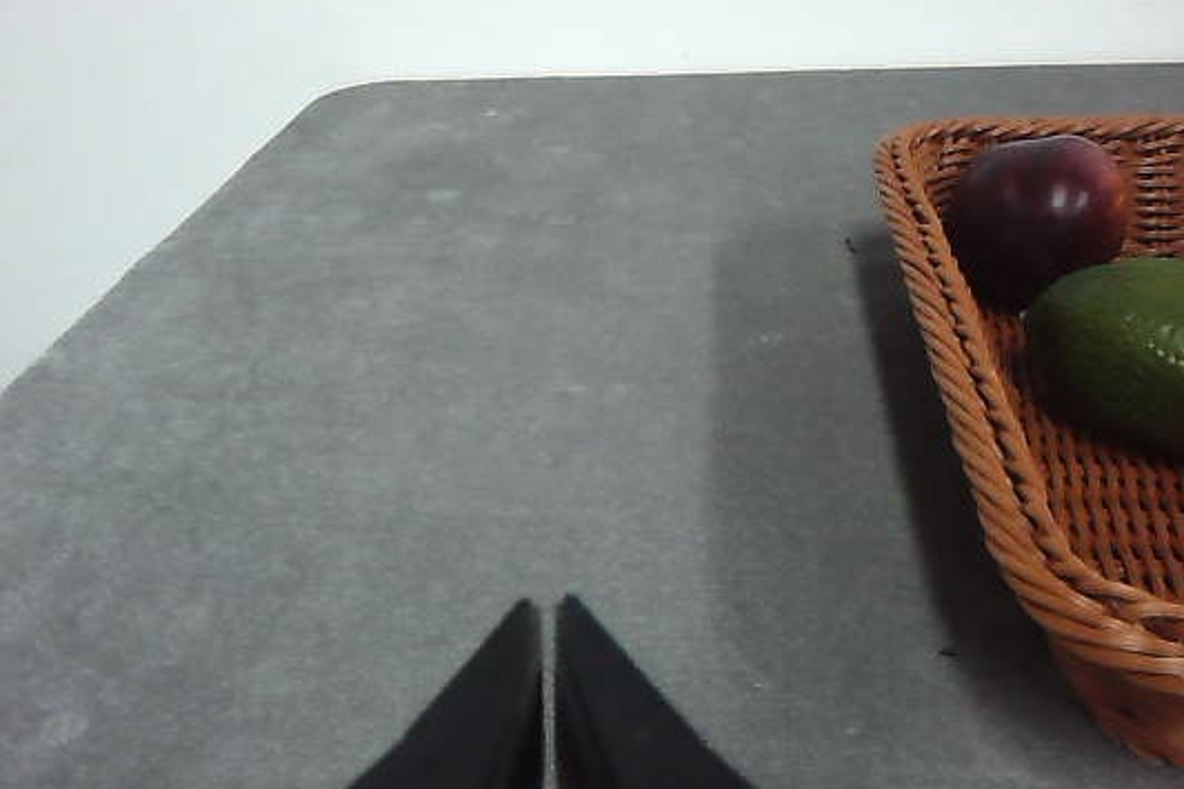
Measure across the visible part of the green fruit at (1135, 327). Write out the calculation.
Real span ≈ 5.5 cm
Edges: (1135, 258), (1135, 441)
Apparent span = 441 − 258 = 183 px
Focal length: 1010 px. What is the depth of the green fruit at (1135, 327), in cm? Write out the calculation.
Depth = focal length × real span ÷ apparent span = 1010 × 5.5 ÷ 183 = 30.4 cm
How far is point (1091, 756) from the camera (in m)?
0.233
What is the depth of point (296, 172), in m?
0.608
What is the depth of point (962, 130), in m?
0.404
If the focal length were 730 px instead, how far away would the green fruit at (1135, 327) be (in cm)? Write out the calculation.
Depth = focal length × real span ÷ apparent span = 730 × 5.5 ÷ 183 = 21.9 cm
